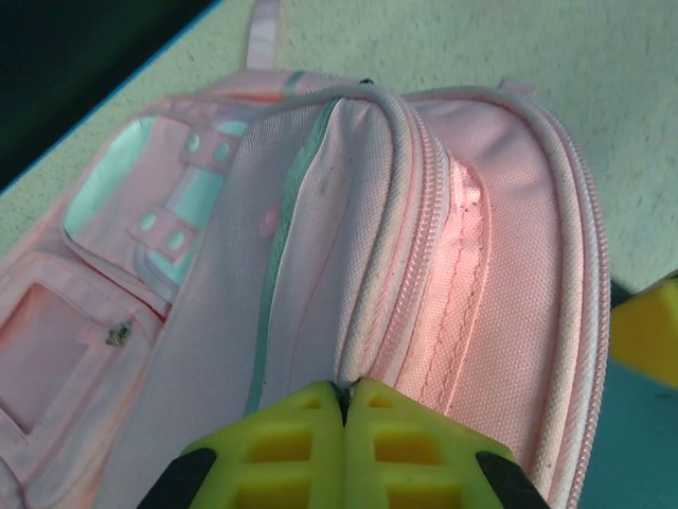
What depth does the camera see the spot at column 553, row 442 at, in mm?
95 mm.
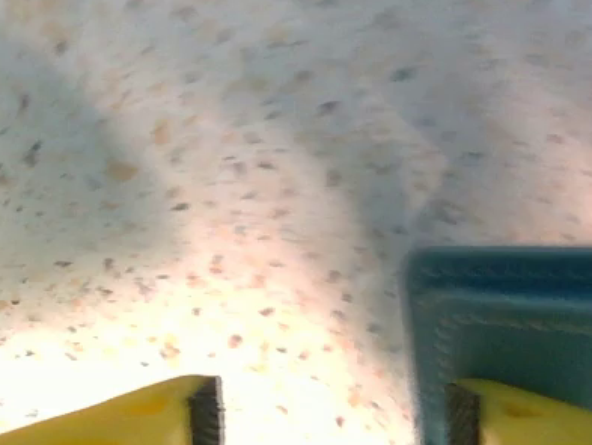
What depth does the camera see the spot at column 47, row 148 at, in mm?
99 mm.
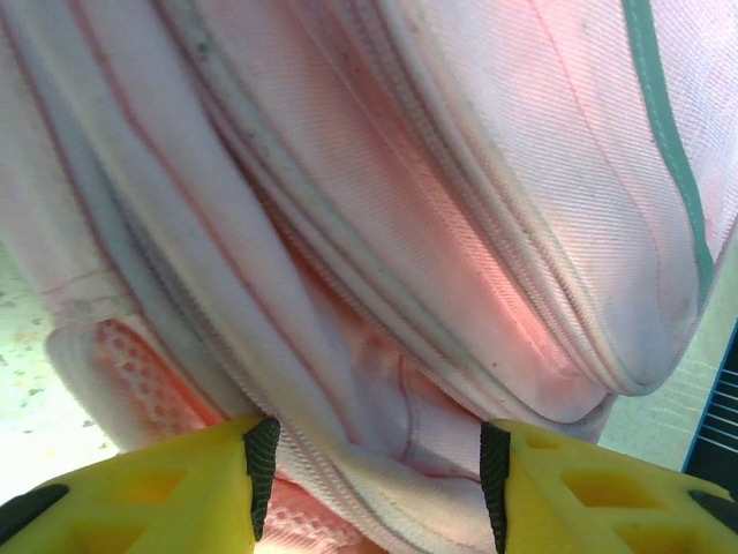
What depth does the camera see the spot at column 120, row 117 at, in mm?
73 mm.
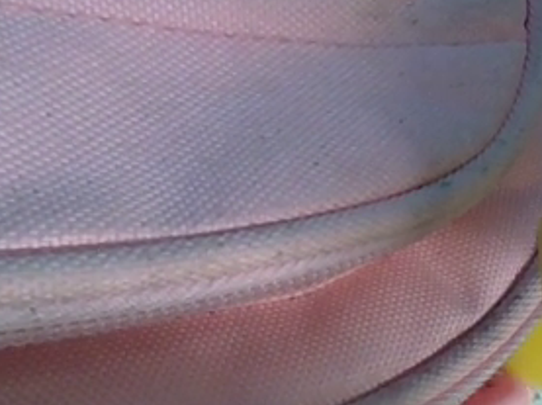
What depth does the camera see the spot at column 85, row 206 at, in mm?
74 mm.
